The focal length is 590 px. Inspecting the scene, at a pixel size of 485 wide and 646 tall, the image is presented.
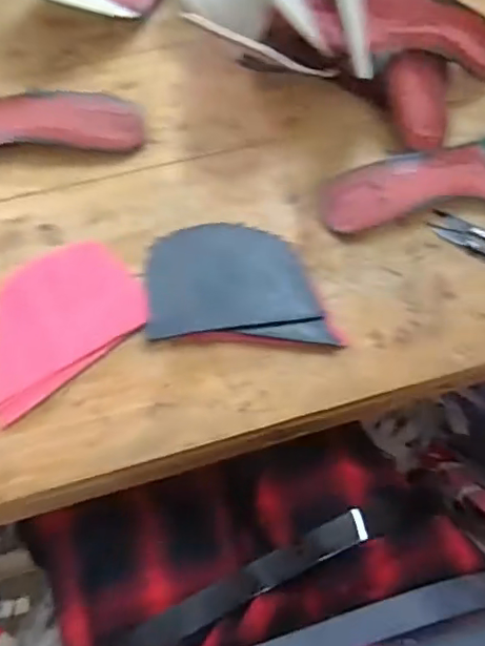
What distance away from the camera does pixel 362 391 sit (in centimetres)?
44.2

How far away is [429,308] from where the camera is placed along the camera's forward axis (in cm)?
46.3

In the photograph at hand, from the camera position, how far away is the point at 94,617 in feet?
1.530

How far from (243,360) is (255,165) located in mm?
176

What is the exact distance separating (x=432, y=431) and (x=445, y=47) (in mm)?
588

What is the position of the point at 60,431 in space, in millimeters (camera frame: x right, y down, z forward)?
(-128, 80, 440)

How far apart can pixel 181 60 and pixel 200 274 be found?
21.4 centimetres

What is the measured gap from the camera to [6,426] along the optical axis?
0.444 m

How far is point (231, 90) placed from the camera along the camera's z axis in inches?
21.32

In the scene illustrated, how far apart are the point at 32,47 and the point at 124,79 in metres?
0.084

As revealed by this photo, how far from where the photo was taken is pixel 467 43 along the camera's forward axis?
0.507m

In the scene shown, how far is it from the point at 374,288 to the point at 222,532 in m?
0.253

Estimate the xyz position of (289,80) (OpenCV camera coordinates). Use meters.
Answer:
(0.045, -0.212, 0.540)

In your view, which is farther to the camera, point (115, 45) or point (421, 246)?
point (115, 45)

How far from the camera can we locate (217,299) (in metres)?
0.462

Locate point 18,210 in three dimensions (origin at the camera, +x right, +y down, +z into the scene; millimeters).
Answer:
(-176, -88, 512)

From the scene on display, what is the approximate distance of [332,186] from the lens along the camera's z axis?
1.653 ft

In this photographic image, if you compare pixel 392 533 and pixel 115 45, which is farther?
pixel 115 45

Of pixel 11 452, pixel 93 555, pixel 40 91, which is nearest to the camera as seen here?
pixel 11 452

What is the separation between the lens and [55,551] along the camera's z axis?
1.649 feet

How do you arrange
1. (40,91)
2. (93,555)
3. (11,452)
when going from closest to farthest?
(11,452) → (93,555) → (40,91)

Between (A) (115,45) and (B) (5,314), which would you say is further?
(A) (115,45)

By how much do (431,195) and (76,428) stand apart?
33.6 centimetres
